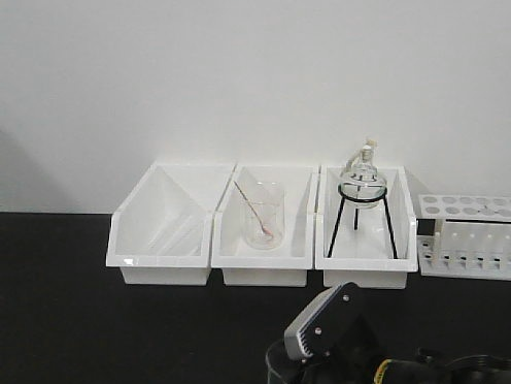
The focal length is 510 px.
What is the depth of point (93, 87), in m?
0.91
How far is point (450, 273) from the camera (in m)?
0.83
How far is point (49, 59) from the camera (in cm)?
88.3
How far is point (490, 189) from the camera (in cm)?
96.1
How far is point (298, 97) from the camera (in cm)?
89.8
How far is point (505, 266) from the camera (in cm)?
84.0
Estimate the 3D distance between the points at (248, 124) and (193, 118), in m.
0.10
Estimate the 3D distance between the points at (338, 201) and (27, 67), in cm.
60.4
